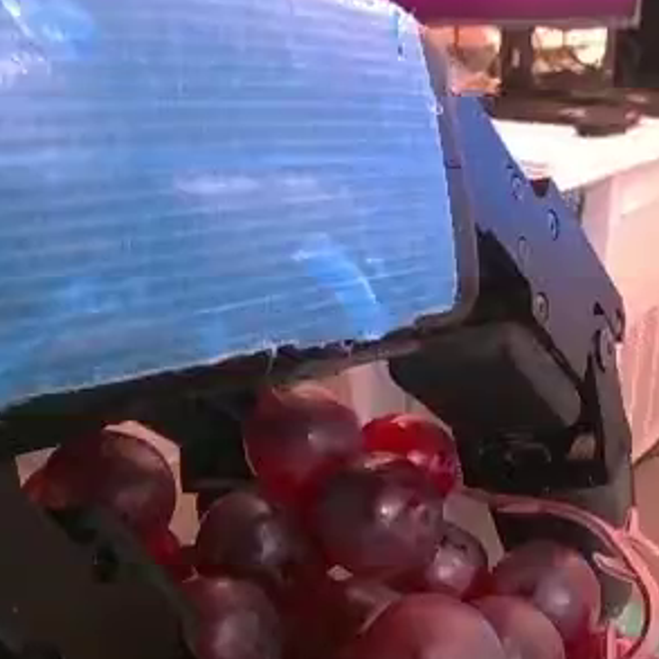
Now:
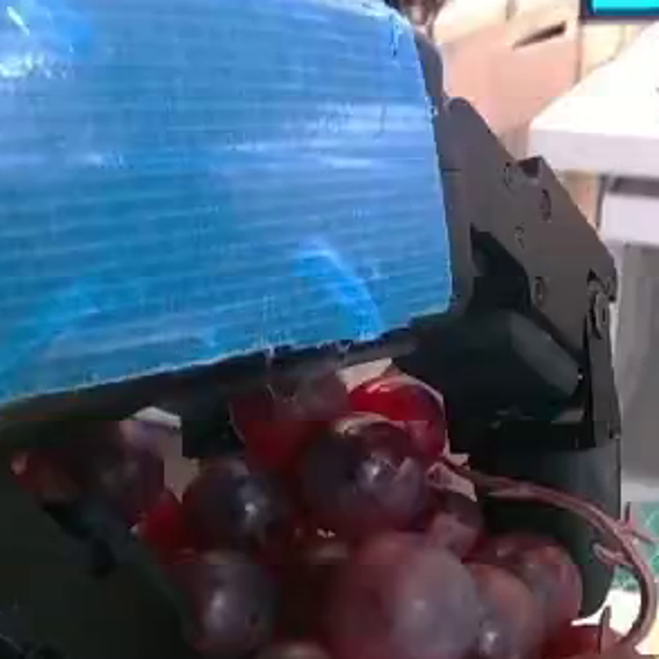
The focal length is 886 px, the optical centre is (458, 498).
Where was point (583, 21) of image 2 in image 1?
out of view
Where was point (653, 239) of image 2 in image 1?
out of view
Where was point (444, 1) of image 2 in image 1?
out of view
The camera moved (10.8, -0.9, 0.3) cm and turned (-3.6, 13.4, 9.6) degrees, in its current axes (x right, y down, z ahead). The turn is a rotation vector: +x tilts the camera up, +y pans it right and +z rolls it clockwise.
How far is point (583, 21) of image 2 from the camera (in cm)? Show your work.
In image 1: out of view, so can't triangulate
Depth by eye ~ 107.2 cm
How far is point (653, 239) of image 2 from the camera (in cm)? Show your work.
In image 1: out of view, so can't triangulate
Depth by eye ~ 109.5 cm
